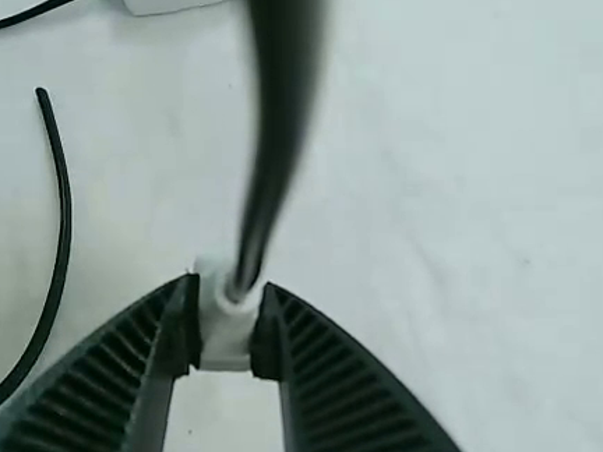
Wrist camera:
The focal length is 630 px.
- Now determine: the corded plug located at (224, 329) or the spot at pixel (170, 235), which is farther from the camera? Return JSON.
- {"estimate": "spot at pixel (170, 235)"}
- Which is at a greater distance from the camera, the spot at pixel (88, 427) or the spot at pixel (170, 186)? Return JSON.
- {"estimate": "spot at pixel (170, 186)"}
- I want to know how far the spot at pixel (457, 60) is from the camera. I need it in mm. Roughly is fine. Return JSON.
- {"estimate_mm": 236}
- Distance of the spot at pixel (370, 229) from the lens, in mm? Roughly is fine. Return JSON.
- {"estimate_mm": 221}
